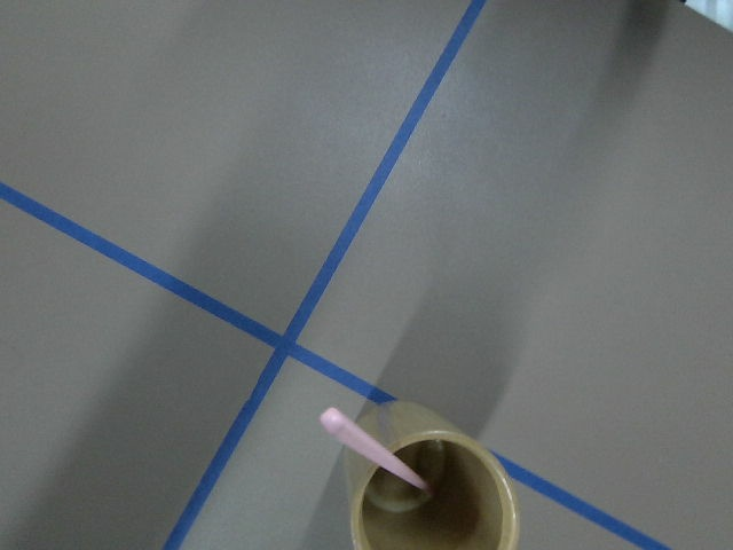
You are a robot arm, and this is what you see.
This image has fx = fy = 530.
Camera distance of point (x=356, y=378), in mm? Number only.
378
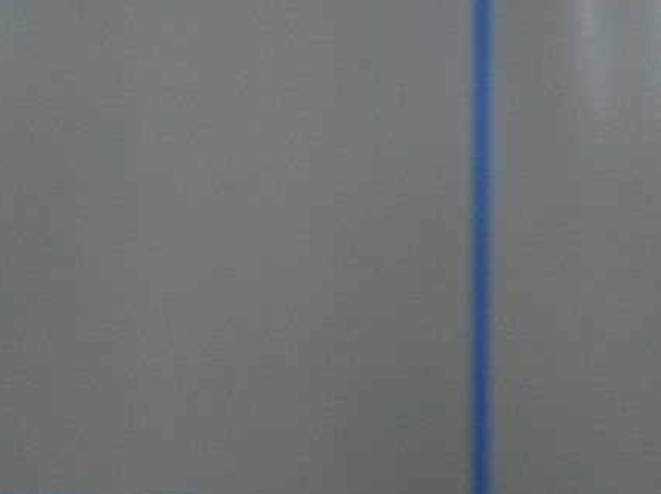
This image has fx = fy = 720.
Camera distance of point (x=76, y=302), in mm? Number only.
393
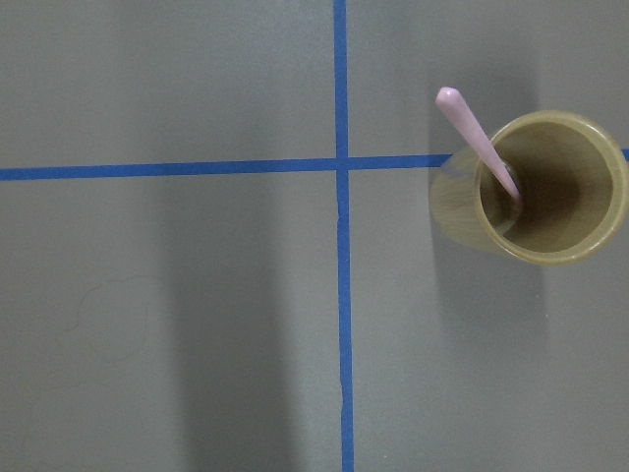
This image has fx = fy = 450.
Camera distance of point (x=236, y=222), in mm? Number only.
376
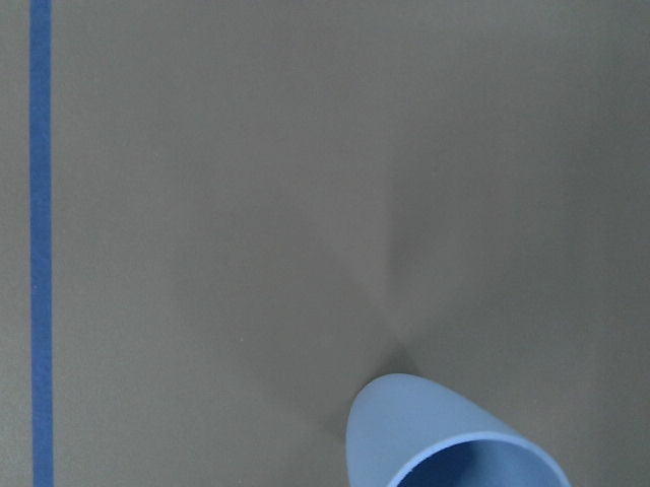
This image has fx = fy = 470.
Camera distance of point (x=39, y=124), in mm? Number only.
235
